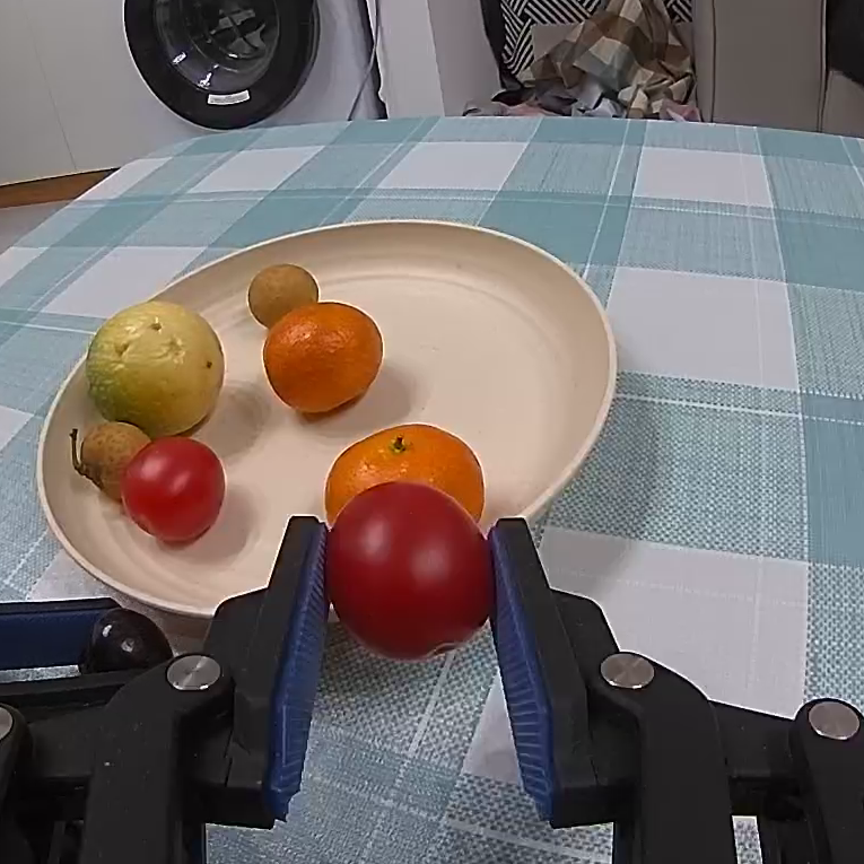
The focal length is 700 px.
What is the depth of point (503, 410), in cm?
22.3
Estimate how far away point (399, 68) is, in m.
1.283
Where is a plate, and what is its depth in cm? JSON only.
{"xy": [500, 349], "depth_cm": 24.7}
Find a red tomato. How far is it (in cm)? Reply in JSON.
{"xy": [407, 563], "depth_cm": 10.6}
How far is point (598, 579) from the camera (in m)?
0.172
